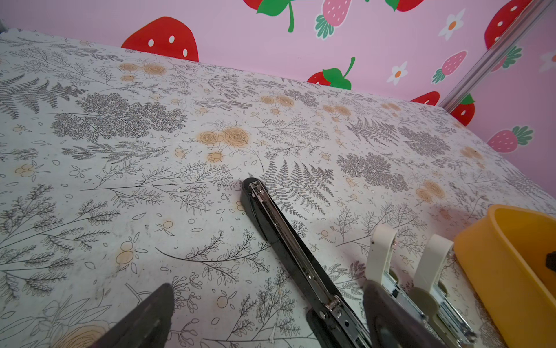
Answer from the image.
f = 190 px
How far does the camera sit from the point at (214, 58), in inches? 18.5 in
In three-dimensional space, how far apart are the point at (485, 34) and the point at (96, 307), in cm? 98.2 cm
